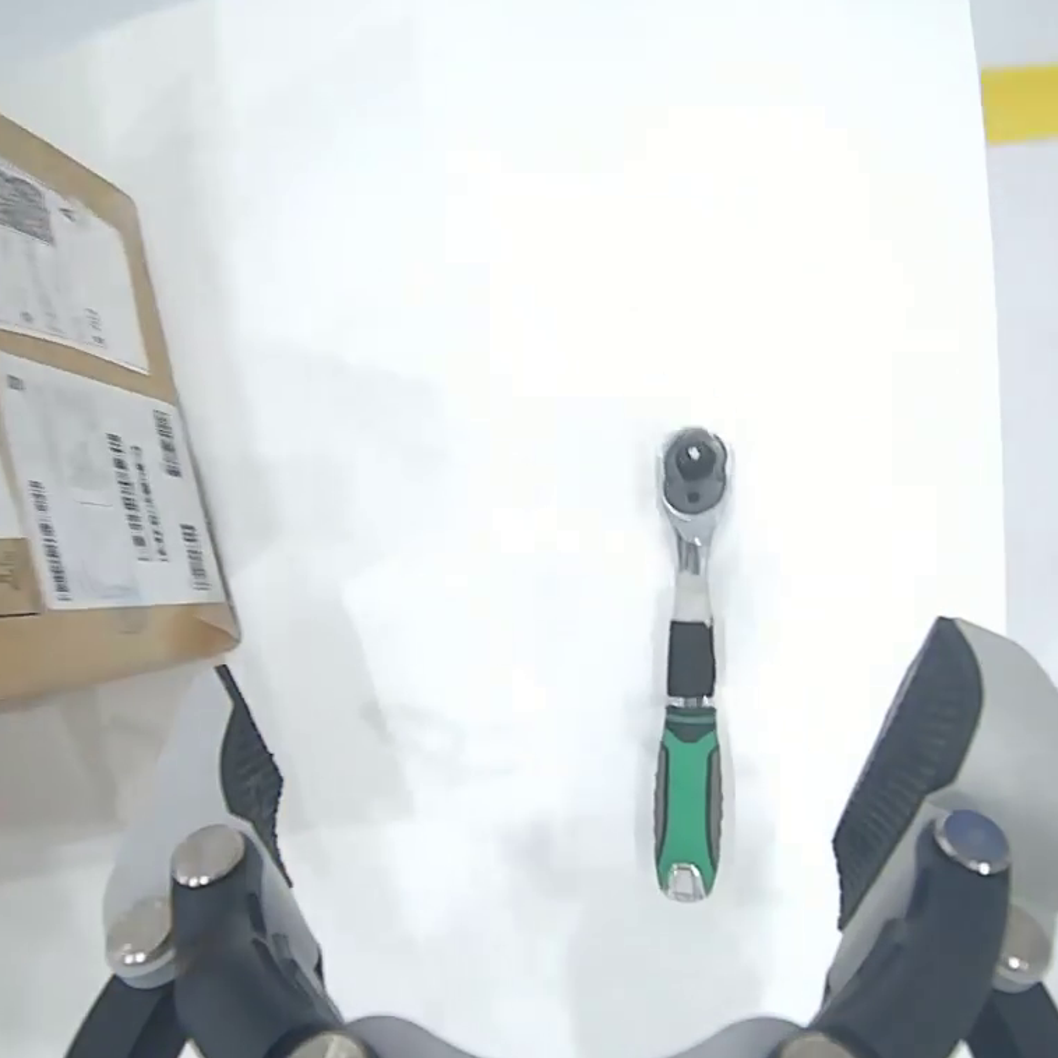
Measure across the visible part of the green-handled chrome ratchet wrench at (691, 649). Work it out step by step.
Real span ≈ 19.8 cm
Edge pixels: (687, 901), (695, 428)
Span in the image = √((695 - 687)² + (901 - 428)²) = 473 px
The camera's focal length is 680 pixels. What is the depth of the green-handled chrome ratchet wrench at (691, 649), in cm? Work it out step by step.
Distance = focal length × real span / span in the image = 680 × 19.8 / 473 = 28.5 cm
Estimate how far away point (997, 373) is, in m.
0.277
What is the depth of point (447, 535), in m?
0.318
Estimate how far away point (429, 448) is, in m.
0.316
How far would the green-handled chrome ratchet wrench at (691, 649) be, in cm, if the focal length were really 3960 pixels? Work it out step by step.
Distance = focal length × real span / span in the image = 3960 × 19.8 / 473 = 165.8 cm
